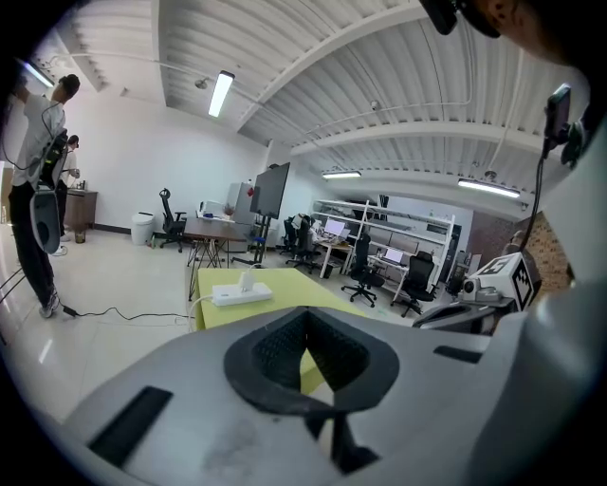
3D distance between the point at (294, 248) and the point at (298, 106) (cm)	281
3D distance between the point at (225, 133) and the point at (265, 191) (cm)	215
3D distance between the point at (361, 293) and the point at (223, 289) (cm)	245
the point at (294, 248) compared to the point at (265, 191), nearer	point at (265, 191)
farther one between the point at (294, 134) and the point at (298, 106)	point at (294, 134)
the point at (223, 289)-the point at (225, 133) closer to camera	point at (223, 289)
range to the point at (361, 293) (cm)	237
